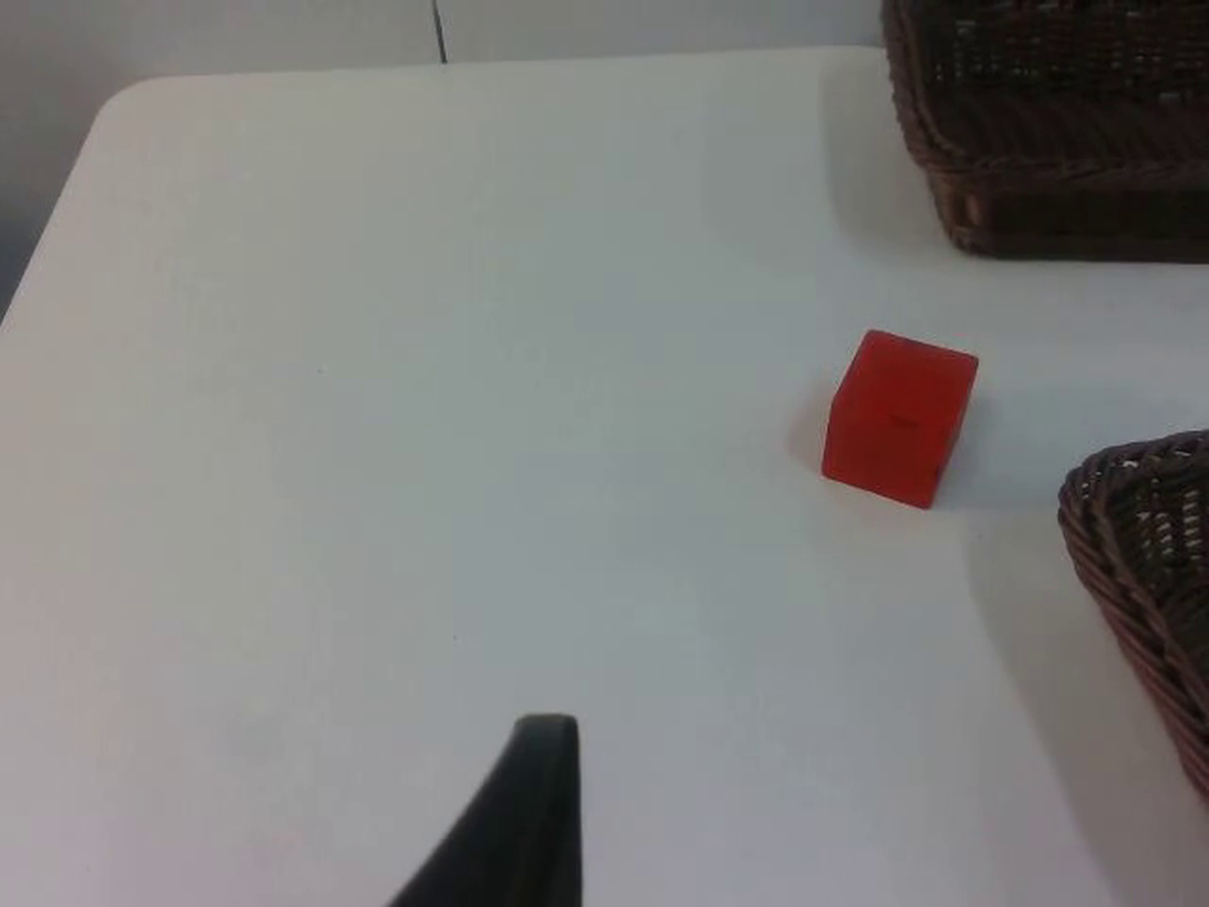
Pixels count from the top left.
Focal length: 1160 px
Could you tell me whether the red cube would fit into a gap 3.7 centimetres wide? Write 1 for yes and 0 for no.
Answer:
0
